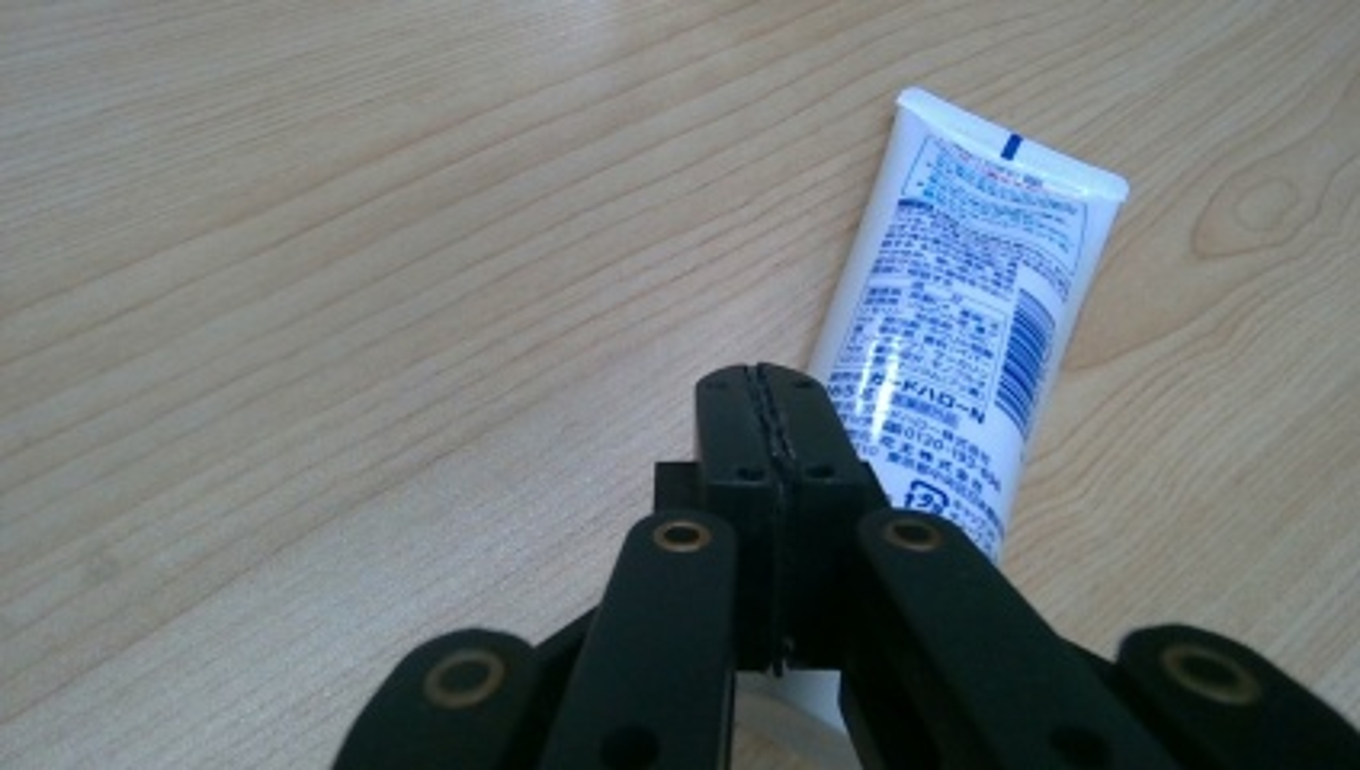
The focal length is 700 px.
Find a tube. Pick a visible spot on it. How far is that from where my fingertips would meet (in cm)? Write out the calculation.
Where the fingertips would meet: pixel (739, 431), depth ≈ 11.4 cm
Tube: pixel (967, 306), depth ≈ 13.6 cm
Ahead = object depth - fingertip depth = 13.6 - 11.4 = 2.2 cm
Right of the fingertips ≈ 4.7 cm
Down from the fingertips ≈ -2.3 cm
Total distance = √(ahead² + right² + down²) = √(2.2² + 4.7² + (-2.3)²) = 5.7 cm
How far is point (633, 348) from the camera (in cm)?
15.1
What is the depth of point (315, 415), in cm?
13.9
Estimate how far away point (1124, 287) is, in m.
0.171
